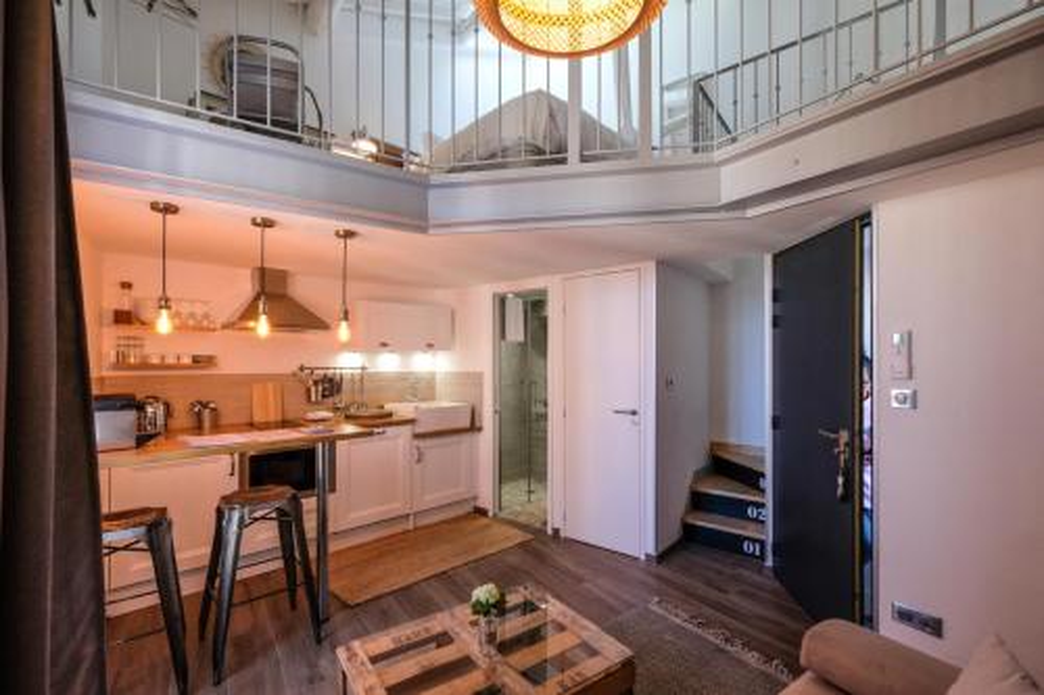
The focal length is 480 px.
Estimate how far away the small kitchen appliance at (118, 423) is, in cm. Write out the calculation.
Edge pixels: (115, 394), (115, 450)
Real size ≈ 25.5 cm
Apparent size = 450 - 394 = 56 px
Distance = focal length × real size / apparent size = 480 × 25.5 / 56 = 218.6 cm
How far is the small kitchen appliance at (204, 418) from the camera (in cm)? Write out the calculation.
Edge pixels: (204, 399), (204, 433)
Real size ≈ 23.3 cm
Apparent size = 433 - 399 = 34 px
Distance = focal length × real size / apparent size = 480 × 23.3 / 34 = 328.9 cm
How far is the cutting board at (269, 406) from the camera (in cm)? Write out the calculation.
Edge pixels: (267, 381), (267, 425)
Real size ≈ 32.8 cm
Apparent size = 425 - 381 = 44 px
Distance = focal length × real size / apparent size = 480 × 32.8 / 44 = 357.8 cm
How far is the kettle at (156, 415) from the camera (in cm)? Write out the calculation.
Edge pixels: (154, 395), (154, 434)
Real size ≈ 24.5 cm
Apparent size = 434 - 395 = 39 px
Distance = focal length × real size / apparent size = 480 × 24.5 / 39 = 301.5 cm
